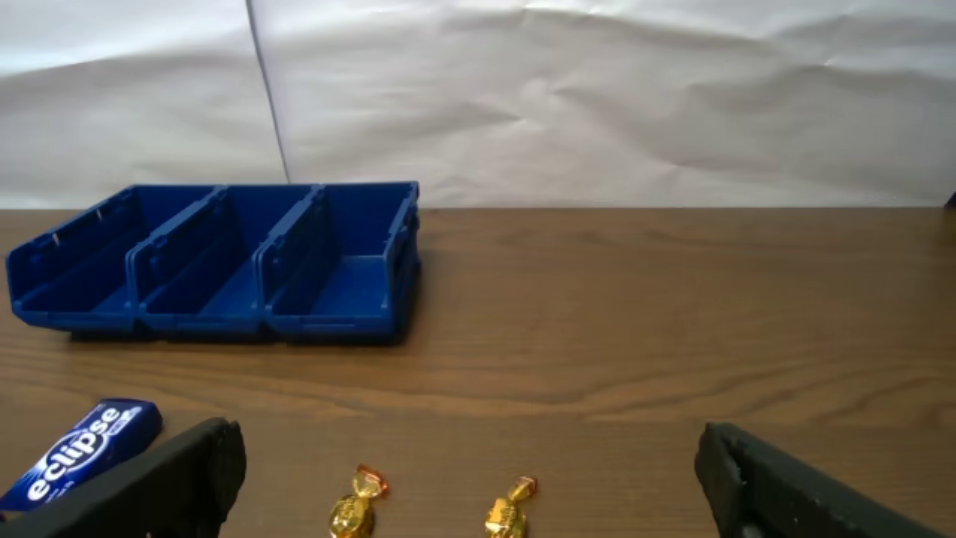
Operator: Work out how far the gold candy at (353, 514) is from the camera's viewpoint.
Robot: 10.0 inches
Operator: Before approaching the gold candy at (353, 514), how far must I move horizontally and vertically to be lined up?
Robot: 2.6 inches to the left; 6.2 inches down
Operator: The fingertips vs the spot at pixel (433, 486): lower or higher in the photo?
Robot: higher
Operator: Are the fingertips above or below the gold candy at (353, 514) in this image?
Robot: above
